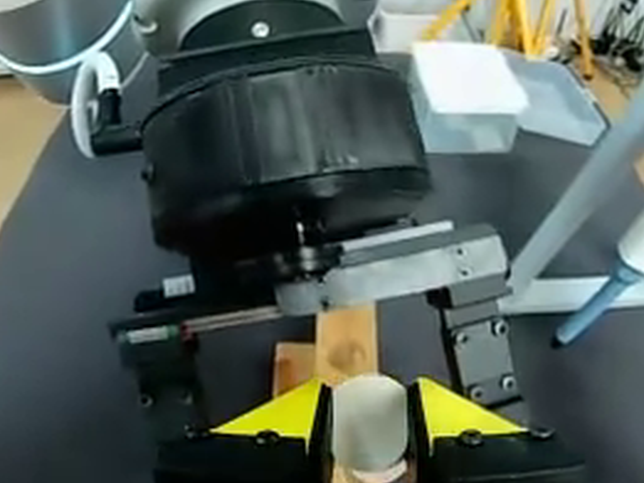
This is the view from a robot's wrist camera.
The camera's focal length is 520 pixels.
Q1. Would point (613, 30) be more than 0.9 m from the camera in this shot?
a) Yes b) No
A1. a

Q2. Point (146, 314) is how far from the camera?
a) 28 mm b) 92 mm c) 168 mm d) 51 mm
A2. c

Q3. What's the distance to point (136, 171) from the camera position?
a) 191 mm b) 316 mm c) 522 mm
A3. c

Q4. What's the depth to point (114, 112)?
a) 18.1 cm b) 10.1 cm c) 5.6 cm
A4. a

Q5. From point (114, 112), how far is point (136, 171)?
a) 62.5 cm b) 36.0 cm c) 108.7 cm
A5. b

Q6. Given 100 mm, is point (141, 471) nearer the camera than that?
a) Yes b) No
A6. b

